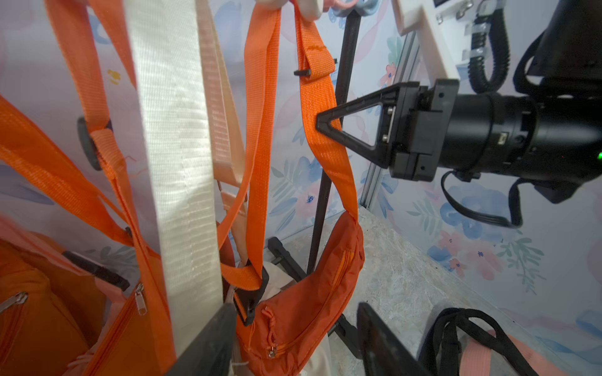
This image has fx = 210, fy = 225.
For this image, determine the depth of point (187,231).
116 mm
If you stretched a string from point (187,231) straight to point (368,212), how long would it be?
675 mm
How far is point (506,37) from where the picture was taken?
156 mm
